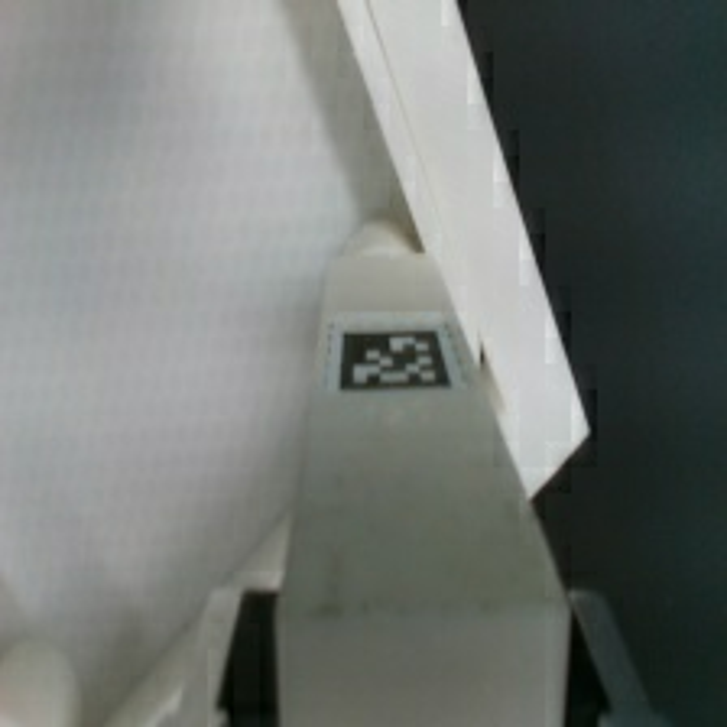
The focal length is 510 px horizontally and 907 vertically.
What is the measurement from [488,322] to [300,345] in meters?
0.066

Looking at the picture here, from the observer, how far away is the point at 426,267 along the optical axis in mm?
151

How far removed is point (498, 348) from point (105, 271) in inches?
5.22

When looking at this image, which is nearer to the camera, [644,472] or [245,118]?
[245,118]

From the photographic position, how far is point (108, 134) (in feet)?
0.556

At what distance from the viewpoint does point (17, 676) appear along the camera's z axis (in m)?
0.197

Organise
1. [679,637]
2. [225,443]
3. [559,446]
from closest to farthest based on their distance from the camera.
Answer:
[559,446] → [225,443] → [679,637]

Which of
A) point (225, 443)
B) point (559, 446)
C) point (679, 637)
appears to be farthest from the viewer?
point (679, 637)

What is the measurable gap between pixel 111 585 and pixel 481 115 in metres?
0.164

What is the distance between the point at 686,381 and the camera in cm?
19.0

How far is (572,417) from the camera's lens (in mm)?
162

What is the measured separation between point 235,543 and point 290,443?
0.030m

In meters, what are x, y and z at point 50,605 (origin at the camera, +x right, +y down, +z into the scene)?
(-0.122, 0.053, 0.197)

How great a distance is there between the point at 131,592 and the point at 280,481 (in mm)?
63

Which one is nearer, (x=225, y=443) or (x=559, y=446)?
(x=559, y=446)

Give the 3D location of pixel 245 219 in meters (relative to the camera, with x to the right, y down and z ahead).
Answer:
(-0.042, -0.027, 0.175)

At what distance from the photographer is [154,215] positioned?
0.572ft

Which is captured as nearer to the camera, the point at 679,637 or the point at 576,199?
the point at 576,199

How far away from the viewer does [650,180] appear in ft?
0.583

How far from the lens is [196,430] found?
0.611 ft

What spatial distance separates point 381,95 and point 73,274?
0.113 meters

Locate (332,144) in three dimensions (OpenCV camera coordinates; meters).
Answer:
(-0.012, -0.040, 0.171)

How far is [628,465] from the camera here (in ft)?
0.642
